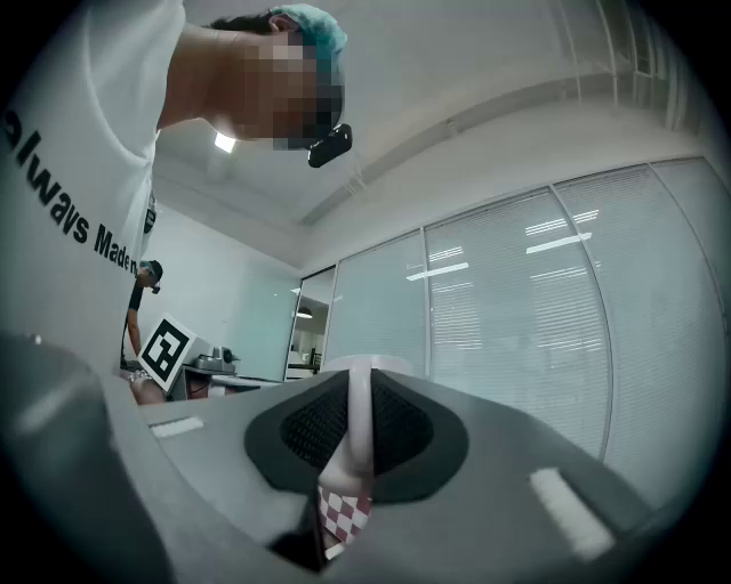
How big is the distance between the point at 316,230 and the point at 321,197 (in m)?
0.733

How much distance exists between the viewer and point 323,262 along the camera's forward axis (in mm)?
2747

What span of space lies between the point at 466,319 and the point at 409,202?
148.8 centimetres

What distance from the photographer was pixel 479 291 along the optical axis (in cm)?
115.1

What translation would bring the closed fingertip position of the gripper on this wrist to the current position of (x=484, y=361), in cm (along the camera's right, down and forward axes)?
(80.5, 42.4, 87.1)

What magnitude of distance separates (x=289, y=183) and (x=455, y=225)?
2706mm

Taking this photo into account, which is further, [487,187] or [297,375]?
[297,375]

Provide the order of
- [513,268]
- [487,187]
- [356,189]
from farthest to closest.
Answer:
[356,189], [487,187], [513,268]

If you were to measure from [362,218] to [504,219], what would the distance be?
181.1 centimetres

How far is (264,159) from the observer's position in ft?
6.812

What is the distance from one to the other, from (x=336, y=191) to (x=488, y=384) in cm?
317.9

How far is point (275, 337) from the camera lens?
2.661 meters

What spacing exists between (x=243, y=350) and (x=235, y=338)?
230 mm

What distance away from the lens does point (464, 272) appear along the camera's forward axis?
1.268m

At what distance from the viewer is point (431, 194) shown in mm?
1717

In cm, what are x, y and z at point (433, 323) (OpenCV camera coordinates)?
(53.9, 26.6, 131.3)

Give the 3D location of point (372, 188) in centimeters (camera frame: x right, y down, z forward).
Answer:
(11.0, -161.4, 250.9)

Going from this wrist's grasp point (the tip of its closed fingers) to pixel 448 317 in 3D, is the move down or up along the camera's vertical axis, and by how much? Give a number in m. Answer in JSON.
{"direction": "down", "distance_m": 0.160}

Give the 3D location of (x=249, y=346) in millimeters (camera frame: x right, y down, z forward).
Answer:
(-1807, 873, 2316)

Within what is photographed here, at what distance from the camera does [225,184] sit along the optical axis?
229.7 cm

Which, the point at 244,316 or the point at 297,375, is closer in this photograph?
the point at 244,316

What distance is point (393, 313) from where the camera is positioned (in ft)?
5.236

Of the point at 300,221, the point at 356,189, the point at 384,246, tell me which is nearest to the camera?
the point at 384,246

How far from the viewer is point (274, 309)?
2723 mm

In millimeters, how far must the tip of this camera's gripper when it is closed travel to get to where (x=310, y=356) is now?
3313

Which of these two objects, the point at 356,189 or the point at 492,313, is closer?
the point at 492,313

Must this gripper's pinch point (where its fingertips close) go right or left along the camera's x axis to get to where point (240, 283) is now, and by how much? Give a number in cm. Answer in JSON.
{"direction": "left", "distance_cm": 196.0}
